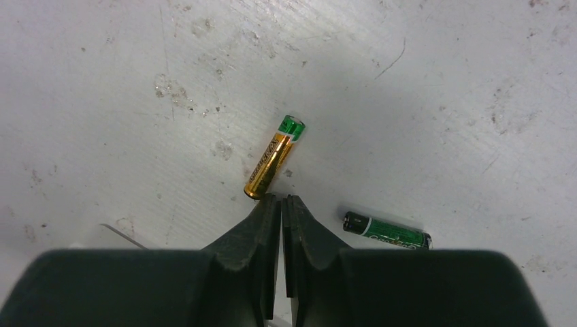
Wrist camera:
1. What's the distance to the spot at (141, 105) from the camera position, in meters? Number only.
0.140
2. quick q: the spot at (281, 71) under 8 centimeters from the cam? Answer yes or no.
No.
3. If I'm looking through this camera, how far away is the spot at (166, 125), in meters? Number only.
0.142
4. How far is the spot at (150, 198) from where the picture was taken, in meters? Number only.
0.155
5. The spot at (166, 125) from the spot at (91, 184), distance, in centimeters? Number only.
5.6
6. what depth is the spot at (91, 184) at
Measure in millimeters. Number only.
155
